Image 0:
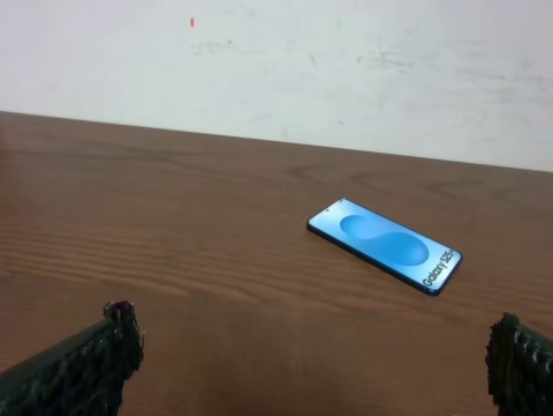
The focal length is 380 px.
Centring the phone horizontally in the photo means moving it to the left.
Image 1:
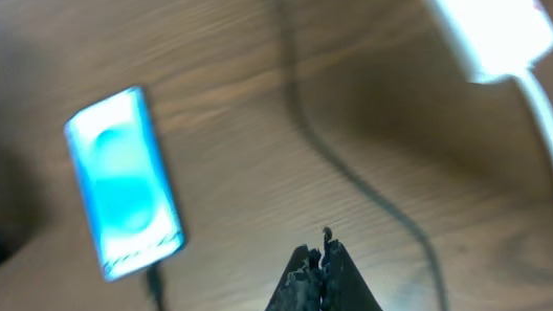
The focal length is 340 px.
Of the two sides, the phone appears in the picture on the left.
